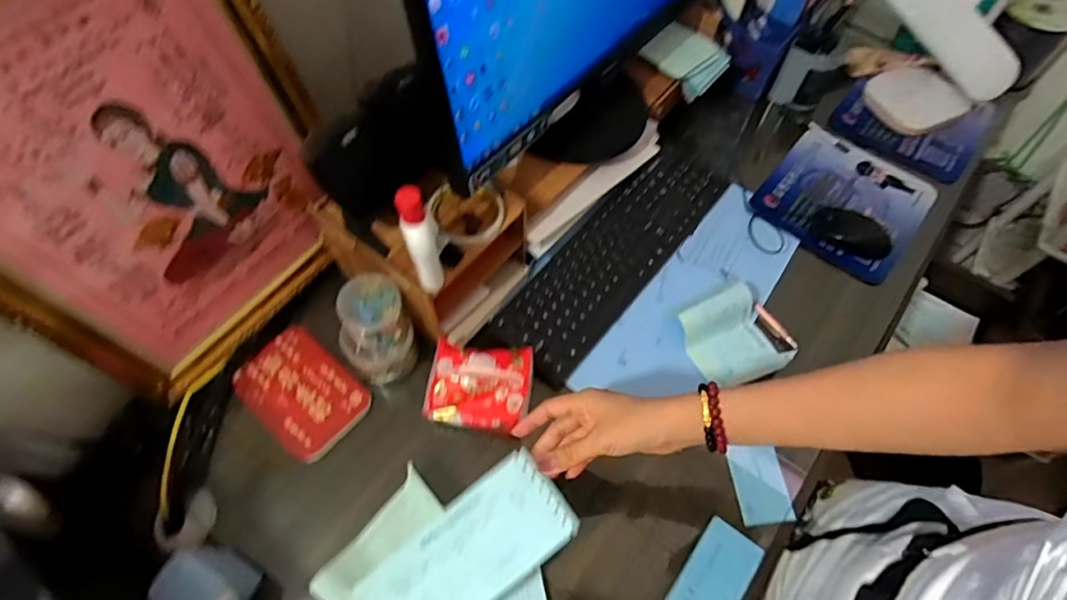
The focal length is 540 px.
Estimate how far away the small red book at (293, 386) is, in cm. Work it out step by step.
Opposite edges: (260, 350), (344, 437)
Actual size: about 15.0 cm
Size in the image = sqrt((344 - 260)^2 + (437 - 350)^2) = 121 px
Depth = focal length * actual size / size in the image = 540 * 15.0 / 121 = 66.9 cm
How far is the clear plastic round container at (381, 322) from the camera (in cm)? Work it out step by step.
Opposite edges: (376, 272), (376, 385)
Actual size: about 13.7 cm
Size in the image = 385 - 272 = 113 px
Depth = focal length * actual size / size in the image = 540 * 13.7 / 113 = 65.5 cm
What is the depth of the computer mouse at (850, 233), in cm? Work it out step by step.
Opposite edges: (812, 216), (892, 248)
Actual size: about 12.7 cm
Size in the image = sqrt((892 - 812)^2 + (248 - 216)^2) = 86 px
Depth = focal length * actual size / size in the image = 540 * 12.7 / 86 = 79.7 cm
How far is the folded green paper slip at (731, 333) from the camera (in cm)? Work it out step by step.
Opposite edges: (710, 293), (759, 379)
Actual size: about 12.7 cm
Size in the image = sqrt((759 - 710)^2 + (379 - 293)^2) = 99 px
Depth = focal length * actual size / size in the image = 540 * 12.7 / 99 = 69.3 cm
